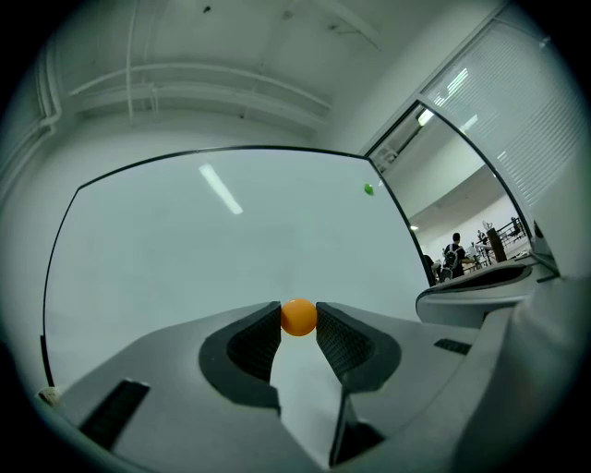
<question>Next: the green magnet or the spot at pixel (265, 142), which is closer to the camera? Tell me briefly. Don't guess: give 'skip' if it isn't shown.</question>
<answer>Going with the green magnet.</answer>
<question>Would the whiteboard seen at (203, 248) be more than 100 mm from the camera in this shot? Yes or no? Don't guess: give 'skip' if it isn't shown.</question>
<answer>yes</answer>
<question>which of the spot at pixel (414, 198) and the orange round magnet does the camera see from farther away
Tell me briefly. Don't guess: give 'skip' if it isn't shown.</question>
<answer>Farther: the spot at pixel (414, 198)</answer>
